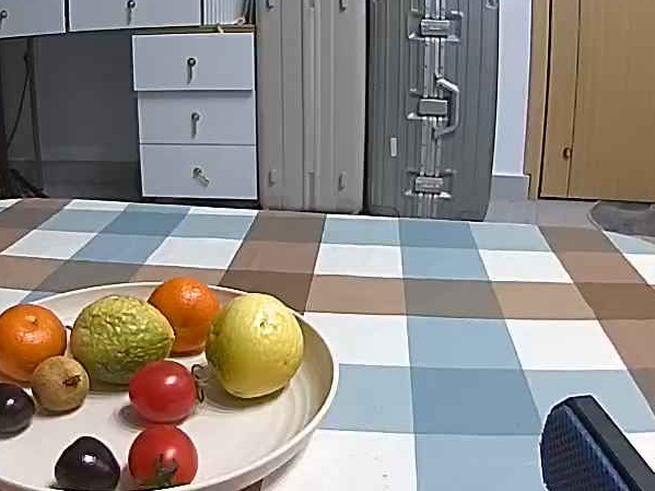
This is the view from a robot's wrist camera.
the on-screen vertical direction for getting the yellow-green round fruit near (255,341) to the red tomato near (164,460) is down
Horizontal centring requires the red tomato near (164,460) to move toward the right.
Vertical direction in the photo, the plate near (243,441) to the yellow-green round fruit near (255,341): up.
